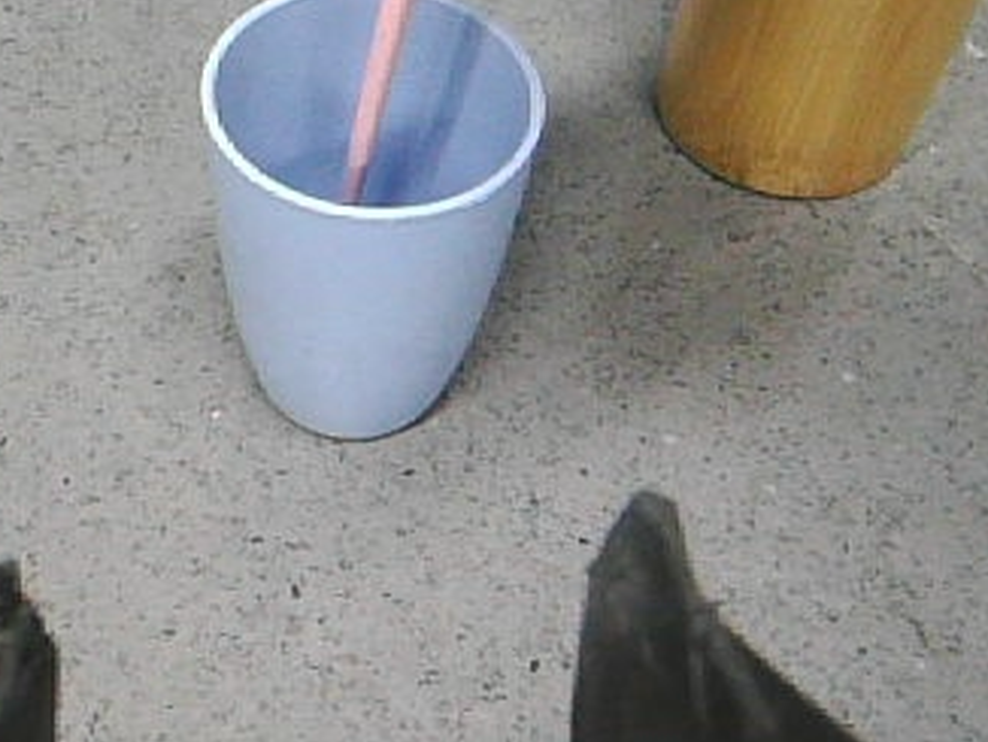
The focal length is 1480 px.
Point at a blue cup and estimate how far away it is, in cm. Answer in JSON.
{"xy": [359, 301], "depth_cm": 34.0}
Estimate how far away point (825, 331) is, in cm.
43.6
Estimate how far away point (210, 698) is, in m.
0.358
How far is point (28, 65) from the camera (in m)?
0.494
